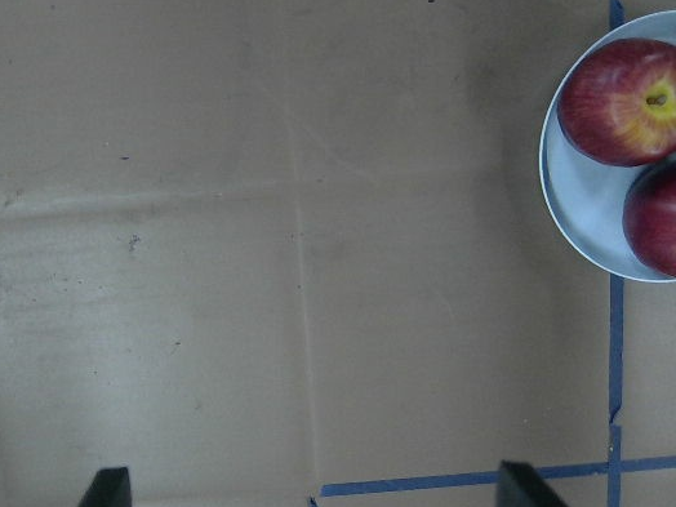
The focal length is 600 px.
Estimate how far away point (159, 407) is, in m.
0.462
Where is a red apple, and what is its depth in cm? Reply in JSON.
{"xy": [617, 102], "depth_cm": 35.6}
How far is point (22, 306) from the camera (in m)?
0.449
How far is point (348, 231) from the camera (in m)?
0.440
